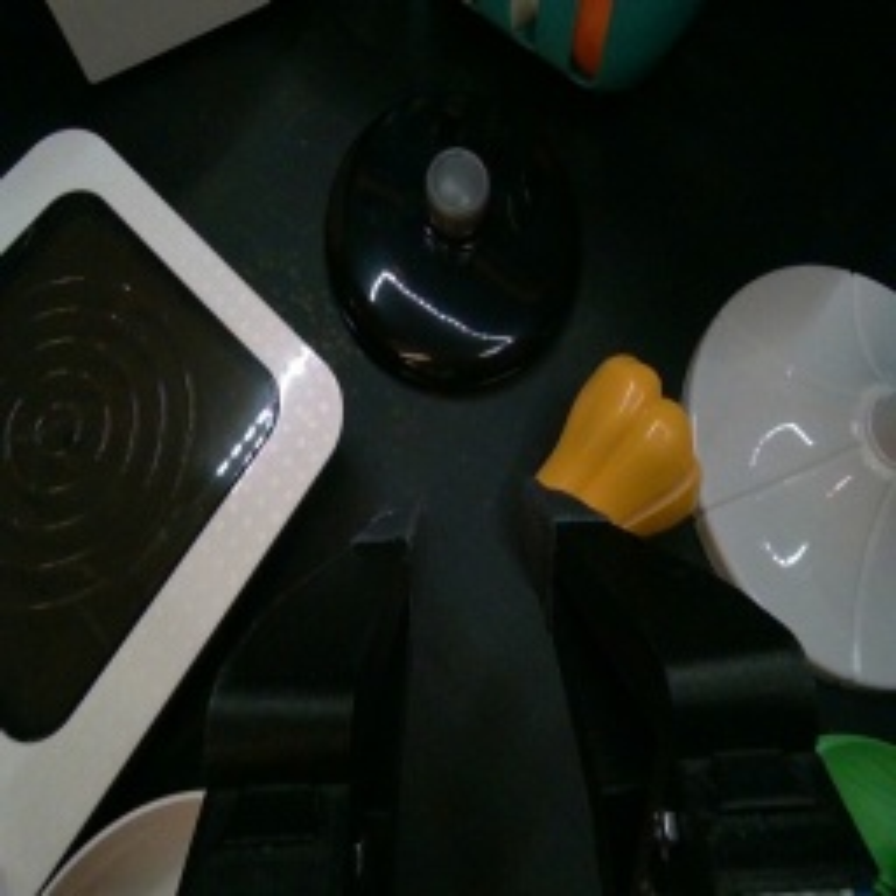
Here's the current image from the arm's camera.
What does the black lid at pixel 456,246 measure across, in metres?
0.106 metres
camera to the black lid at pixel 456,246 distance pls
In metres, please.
0.225 metres
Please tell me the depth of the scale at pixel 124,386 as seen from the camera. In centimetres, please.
18.8 centimetres
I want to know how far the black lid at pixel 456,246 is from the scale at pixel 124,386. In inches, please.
5.1 inches
